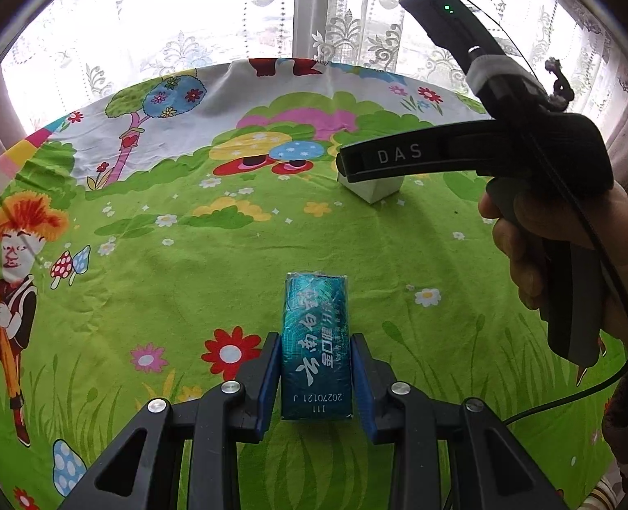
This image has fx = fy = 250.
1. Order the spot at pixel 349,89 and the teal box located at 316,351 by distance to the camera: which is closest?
The teal box located at 316,351 is closest.
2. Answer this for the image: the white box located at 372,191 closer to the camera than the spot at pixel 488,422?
Nope
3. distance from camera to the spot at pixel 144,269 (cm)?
Its depth is about 15.5 centimeters.
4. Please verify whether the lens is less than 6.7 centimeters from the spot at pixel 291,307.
Nope
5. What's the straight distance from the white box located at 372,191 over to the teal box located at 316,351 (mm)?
It's about 133 millimeters.
